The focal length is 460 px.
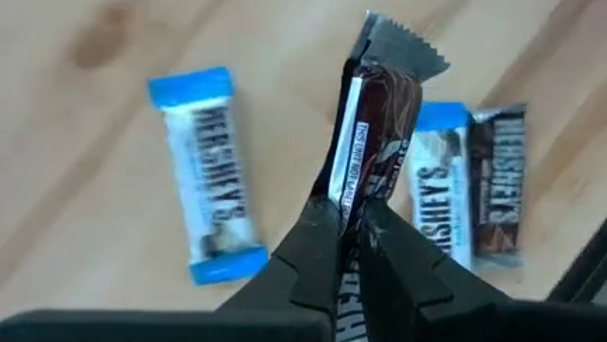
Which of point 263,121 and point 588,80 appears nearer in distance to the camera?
point 263,121

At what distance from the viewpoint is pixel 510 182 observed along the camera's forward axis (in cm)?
23.1

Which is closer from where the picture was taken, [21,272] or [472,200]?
[21,272]

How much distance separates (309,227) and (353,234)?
0.034 feet

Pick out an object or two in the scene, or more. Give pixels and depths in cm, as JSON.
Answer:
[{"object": "dark brown candy bar", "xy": [370, 140], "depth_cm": 9.9}]

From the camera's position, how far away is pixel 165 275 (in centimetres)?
21.2

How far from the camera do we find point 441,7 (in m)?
0.21

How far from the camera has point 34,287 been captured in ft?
0.67

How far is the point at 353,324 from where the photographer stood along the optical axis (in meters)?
0.10

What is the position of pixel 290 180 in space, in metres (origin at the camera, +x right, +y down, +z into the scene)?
(-0.006, 0.004, 0.215)

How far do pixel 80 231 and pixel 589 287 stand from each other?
0.26m

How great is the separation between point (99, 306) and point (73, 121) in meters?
0.08

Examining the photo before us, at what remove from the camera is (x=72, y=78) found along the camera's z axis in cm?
19.7

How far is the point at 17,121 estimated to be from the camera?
196 mm

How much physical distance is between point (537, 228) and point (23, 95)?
0.25 m

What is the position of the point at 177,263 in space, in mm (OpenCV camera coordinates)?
(-58, 42, 213)

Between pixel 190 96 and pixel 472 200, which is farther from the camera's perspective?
pixel 472 200

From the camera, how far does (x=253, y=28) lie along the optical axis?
0.20m
